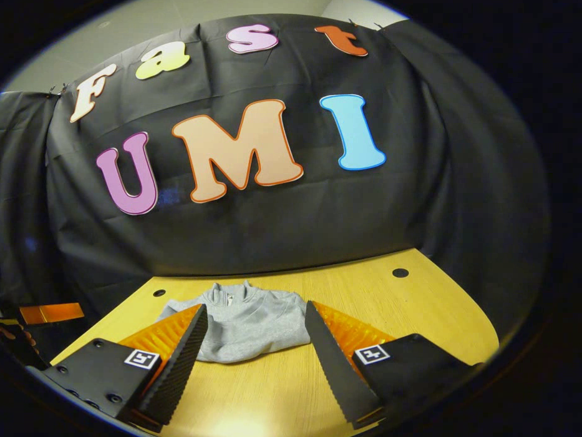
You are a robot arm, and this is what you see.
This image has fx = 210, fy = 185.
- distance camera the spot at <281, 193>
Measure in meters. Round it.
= 0.62
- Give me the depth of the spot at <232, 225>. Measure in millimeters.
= 632
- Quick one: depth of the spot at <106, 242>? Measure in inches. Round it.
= 22
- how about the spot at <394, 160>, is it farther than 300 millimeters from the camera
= Yes
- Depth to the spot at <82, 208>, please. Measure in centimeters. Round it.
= 47
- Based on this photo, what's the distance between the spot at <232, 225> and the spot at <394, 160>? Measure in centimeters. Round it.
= 63
